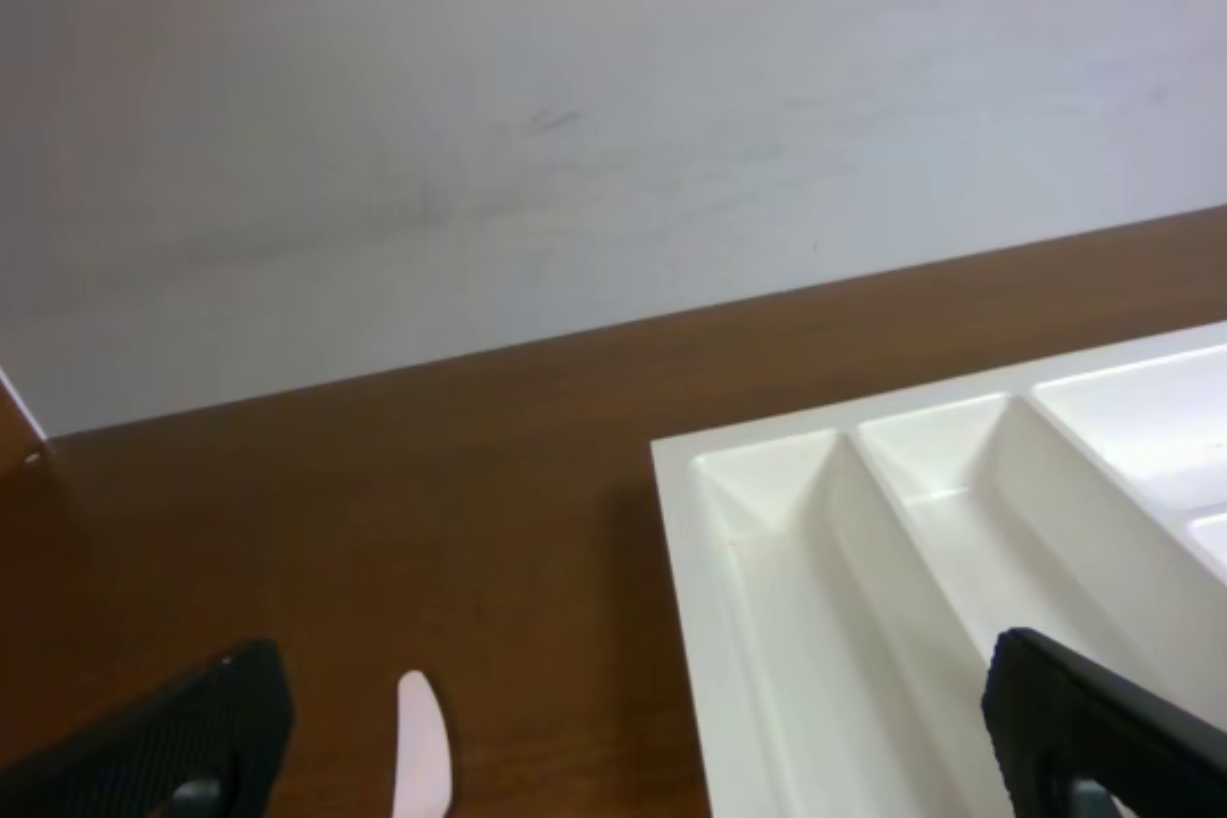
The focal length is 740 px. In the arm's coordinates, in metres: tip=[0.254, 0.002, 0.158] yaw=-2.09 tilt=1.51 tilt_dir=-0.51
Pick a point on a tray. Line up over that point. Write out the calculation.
Tray: at (1103, 496)
Where the gripper would land: below the image
Offset right in the image: about 0.158 m
Offset up in the image: about 0.164 m
Image right, in the arm's axes = (cos(yaw), sin(yaw)) = (cos(-2.09), sin(-2.09)) = (-0.496, -0.868)
Image up, in the arm's axes = (-sin(yaw), cos(yaw)) = (0.868, -0.496)
Move = offset right * image right + offset up * image up = 0.158 * (-0.496, -0.868) + 0.164 * (0.868, -0.496) = (0.064, -0.218) m
New position = tip + move = (0.254, 0.002) + (0.064, -0.218) = (0.318, -0.216) m
Distance to move = sqrt(0.064^2 + (-0.218)^2) = 0.227 m
Lined up before moving (within 0.02 m)? 0.227 >= 0.02, so no
